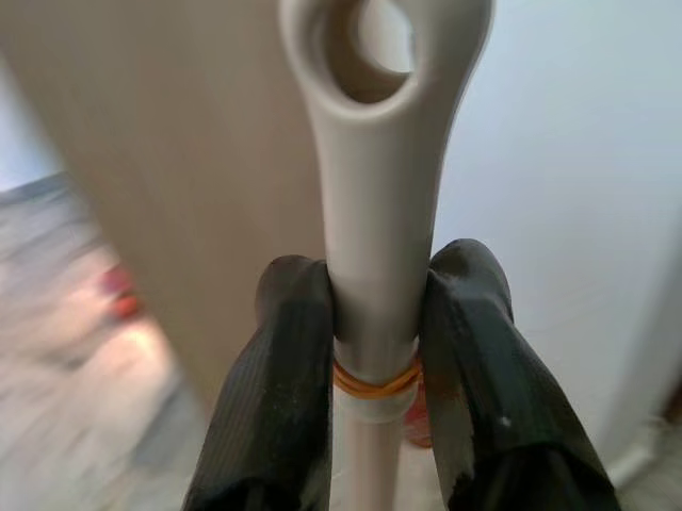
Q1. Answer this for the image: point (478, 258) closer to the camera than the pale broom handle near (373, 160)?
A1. No

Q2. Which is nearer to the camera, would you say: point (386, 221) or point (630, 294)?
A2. That's point (386, 221).

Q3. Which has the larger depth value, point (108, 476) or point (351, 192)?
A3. Point (108, 476) is further.

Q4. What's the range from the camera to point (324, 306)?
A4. I'd say 2.8 inches.

